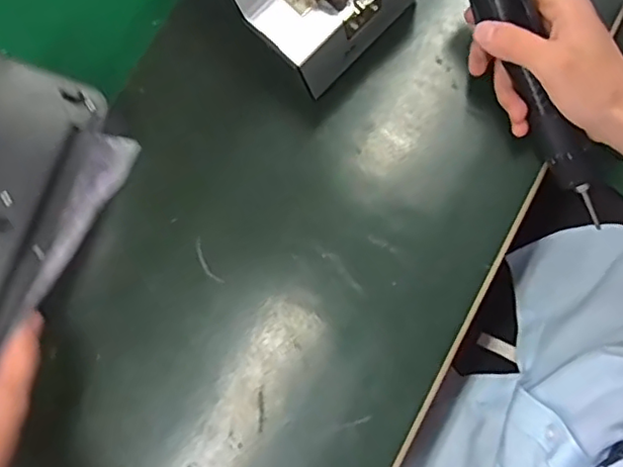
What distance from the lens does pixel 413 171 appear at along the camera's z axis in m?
0.478

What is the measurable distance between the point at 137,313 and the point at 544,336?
1.160ft

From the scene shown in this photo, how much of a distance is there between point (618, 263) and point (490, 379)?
0.542ft

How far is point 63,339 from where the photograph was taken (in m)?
0.499

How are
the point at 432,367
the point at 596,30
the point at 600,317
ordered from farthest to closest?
the point at 600,317 > the point at 432,367 > the point at 596,30

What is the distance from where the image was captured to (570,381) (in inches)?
18.46

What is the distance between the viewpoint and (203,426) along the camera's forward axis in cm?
47.8

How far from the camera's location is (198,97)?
0.503m

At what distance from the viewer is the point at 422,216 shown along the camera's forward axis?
47.4cm

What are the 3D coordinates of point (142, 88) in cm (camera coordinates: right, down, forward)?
(-13.6, -12.1, 51.0)

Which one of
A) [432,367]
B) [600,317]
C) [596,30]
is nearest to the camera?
[596,30]

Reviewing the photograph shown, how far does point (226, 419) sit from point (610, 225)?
1.300 feet

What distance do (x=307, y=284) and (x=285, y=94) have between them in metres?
0.155

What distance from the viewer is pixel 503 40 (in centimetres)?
39.3

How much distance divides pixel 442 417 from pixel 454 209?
0.720 ft

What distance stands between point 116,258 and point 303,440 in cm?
20.0

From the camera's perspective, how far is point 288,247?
0.486 metres

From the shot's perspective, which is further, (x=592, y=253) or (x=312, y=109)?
(x=592, y=253)

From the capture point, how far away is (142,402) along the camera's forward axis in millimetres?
485

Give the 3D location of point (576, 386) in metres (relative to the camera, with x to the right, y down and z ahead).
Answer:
(0.210, 0.120, 0.464)

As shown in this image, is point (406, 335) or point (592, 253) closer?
point (406, 335)

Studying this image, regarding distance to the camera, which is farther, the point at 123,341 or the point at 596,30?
the point at 123,341

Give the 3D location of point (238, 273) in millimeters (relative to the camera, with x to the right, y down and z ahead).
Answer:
(-54, 30, 490)
